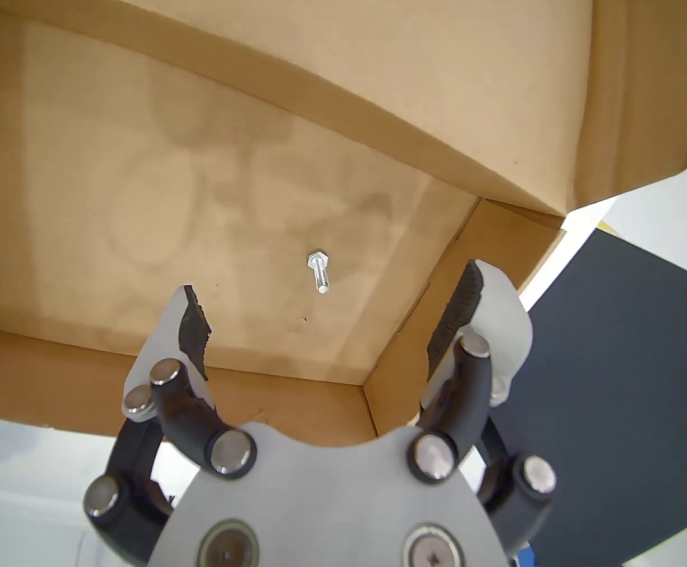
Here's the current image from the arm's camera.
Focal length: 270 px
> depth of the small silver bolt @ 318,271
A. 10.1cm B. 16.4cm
B.
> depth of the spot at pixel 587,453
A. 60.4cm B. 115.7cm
A.
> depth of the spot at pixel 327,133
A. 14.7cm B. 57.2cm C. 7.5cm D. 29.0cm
A.
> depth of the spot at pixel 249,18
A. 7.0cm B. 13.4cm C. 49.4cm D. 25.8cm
A.
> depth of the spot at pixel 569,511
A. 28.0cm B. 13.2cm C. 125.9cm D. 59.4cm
D.
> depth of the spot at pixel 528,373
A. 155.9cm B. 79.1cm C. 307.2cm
B.
